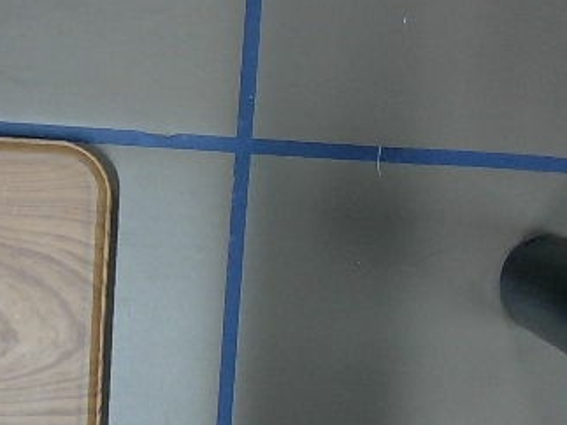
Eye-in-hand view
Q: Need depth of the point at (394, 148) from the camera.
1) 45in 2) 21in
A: 2
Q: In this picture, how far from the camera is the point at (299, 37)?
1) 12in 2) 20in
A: 2
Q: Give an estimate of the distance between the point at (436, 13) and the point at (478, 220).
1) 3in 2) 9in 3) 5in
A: 3
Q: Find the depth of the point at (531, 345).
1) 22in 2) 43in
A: 1
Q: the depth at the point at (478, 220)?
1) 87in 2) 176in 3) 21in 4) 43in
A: 3
